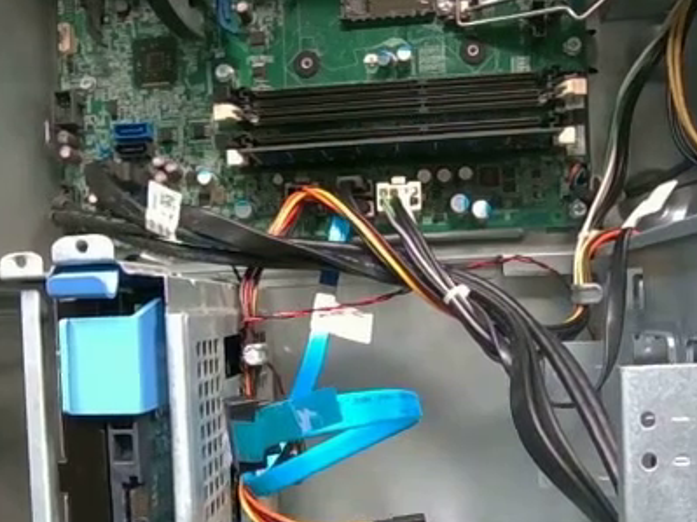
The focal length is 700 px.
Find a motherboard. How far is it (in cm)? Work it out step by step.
Location: (259, 48)
Edges: (62, 67), (586, 67)
Size in the image = 586 - 62 = 524 px
Actual size ≈ 24.1 cm
Depth = focal length × actual size / size in the image = 700 × 24.1 / 524 = 32.2 cm
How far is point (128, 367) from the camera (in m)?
0.185
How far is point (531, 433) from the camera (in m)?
0.212
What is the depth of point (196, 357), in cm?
20.6
